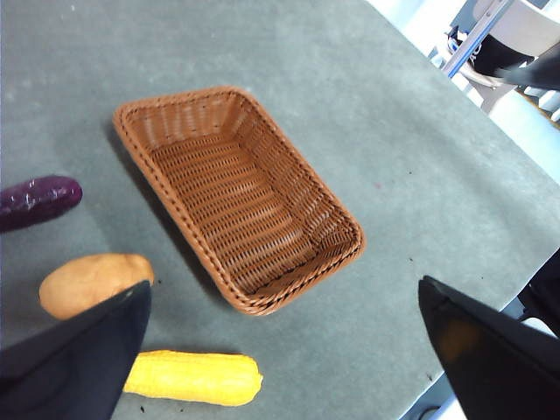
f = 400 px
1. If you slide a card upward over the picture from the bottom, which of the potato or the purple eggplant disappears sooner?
The potato
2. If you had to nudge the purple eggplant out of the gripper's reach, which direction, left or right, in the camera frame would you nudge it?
Left
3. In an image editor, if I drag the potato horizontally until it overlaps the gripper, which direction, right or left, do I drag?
Right
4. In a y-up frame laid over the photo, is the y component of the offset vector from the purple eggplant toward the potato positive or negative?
Negative
